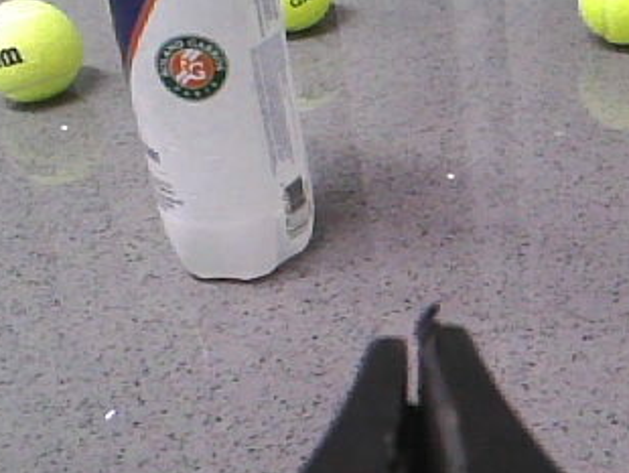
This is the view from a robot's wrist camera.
1. Less than 11 inches from the camera: is that where the spot at pixel x=459, y=132 is? (yes/no)
no
2. Let me check the distance from the spot at pixel x=396, y=423 to the spot at pixel x=86, y=368.
approx. 15 inches
3. quick check: the spot at pixel x=138, y=171 or the spot at pixel x=305, y=297 closer to cam?
the spot at pixel x=305, y=297
4. So how far away from us is the spot at pixel x=597, y=335 in this picture?
approx. 17 inches
5. Find the depth of the spot at pixel x=396, y=423.
approx. 4 inches
6. How much is the distance from the spot at pixel x=534, y=342 to the spot at pixel x=305, y=297?
approx. 4 inches
7. What distance is the spot at pixel x=534, y=342 from the camera at?
approx. 17 inches
8. Estimate the real-world distance between the spot at pixel x=138, y=171 and the spot at pixel x=459, y=132.
approx. 7 inches
